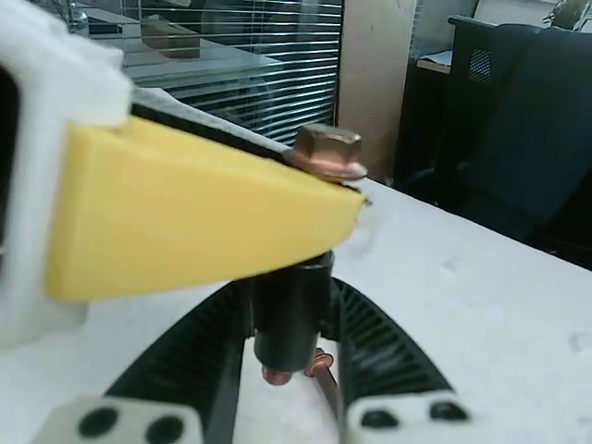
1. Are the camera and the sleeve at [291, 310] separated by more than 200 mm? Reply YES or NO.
NO
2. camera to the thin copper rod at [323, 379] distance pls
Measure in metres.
0.240 m
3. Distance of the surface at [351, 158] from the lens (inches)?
3.9 in
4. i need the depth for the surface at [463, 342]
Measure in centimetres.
29.2 cm
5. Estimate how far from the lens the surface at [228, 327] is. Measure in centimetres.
10.5 cm
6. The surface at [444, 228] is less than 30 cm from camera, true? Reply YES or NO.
NO
